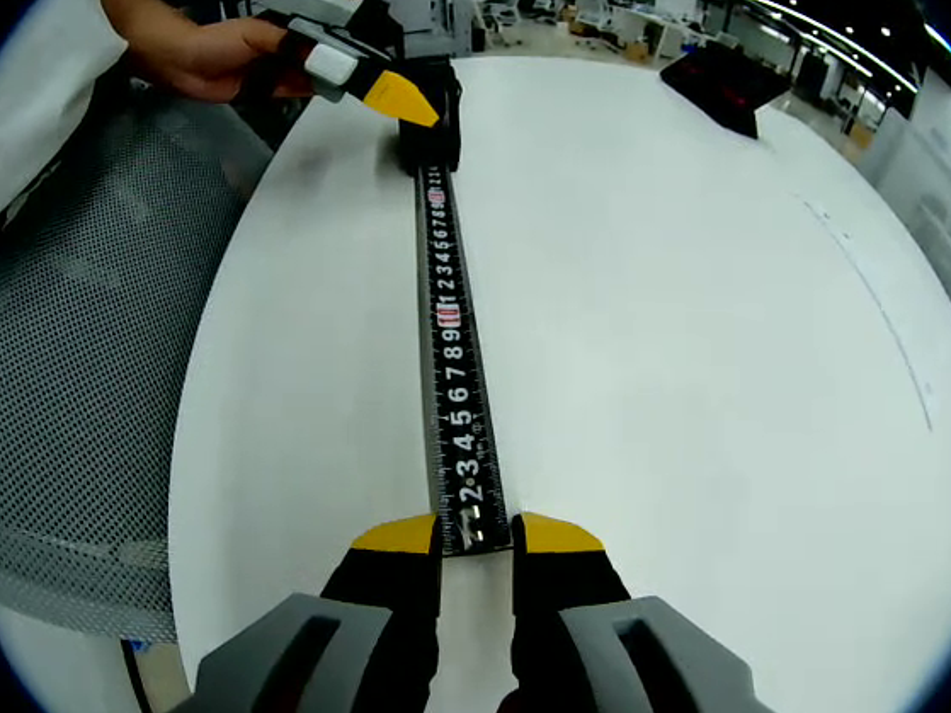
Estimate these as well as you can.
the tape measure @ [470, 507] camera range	11.2cm
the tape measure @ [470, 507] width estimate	2.6cm
